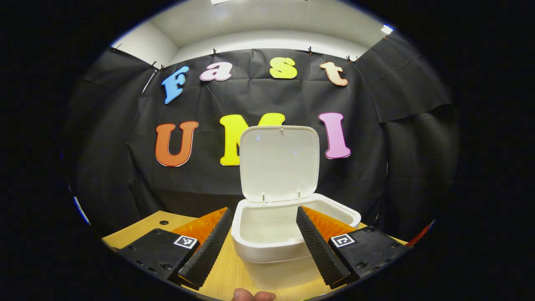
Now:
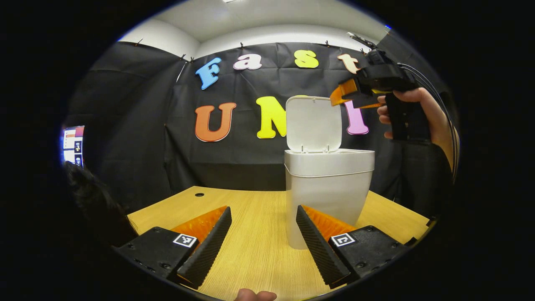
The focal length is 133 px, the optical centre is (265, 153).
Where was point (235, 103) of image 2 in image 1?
[198, 122]
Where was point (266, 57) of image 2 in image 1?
[238, 66]
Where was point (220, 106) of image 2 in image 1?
[181, 125]
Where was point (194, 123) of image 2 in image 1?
[155, 144]
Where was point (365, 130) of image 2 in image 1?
[347, 153]
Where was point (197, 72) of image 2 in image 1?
[163, 82]
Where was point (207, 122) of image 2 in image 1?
[167, 143]
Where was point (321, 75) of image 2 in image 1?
[298, 87]
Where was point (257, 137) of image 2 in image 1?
[220, 164]
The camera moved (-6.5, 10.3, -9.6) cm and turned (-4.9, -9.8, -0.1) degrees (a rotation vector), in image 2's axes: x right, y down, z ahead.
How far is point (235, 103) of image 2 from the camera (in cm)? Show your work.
In image 1: (198, 122)
Lens distortion: too large to triangulate
Depth ≈ 74.6 cm
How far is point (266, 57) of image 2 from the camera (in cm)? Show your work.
In image 1: (238, 66)
Lens distortion: too large to triangulate
Depth ≈ 71.8 cm
